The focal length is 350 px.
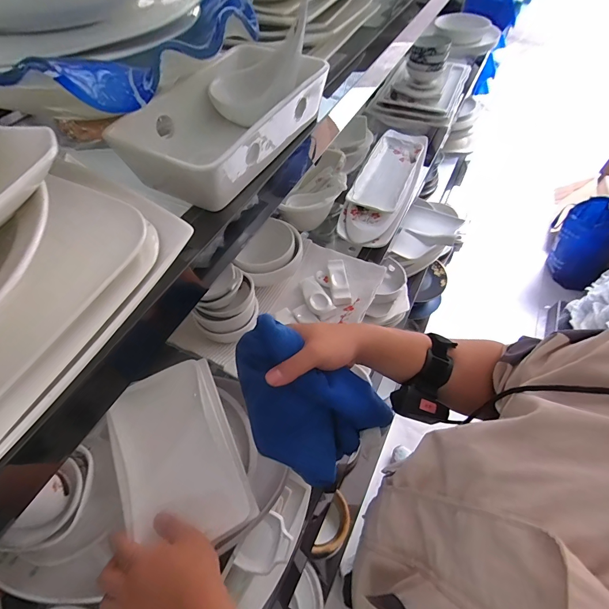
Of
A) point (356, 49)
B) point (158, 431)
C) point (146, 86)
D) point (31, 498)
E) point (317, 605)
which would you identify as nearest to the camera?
point (146, 86)

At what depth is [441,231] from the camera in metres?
1.122

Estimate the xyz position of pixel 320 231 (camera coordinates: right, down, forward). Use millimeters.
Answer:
(52, -246, 1165)

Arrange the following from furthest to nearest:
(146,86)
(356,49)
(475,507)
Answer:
(356,49) > (146,86) > (475,507)

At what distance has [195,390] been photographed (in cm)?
52.7

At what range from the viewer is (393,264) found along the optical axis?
0.973 m

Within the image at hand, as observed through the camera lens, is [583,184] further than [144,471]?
Yes

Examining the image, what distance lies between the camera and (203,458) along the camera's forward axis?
46.8cm

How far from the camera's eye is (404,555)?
31.4 centimetres

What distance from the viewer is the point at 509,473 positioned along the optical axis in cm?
23.9

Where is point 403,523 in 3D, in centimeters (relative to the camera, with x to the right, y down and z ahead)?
(9.4, 20.9, 32.7)

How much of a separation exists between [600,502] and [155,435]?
49.6 centimetres

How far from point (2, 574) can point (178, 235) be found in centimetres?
52.8

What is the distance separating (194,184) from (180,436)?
1.171ft

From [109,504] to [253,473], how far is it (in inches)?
8.48

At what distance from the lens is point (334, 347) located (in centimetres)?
37.5

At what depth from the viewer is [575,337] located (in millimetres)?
344

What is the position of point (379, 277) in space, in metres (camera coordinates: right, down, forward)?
(0.147, -0.053, 0.677)

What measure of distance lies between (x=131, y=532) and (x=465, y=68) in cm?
152.3

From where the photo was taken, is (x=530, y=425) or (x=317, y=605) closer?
(x=530, y=425)

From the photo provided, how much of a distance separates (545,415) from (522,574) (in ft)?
0.332

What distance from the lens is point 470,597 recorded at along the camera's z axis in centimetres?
21.5
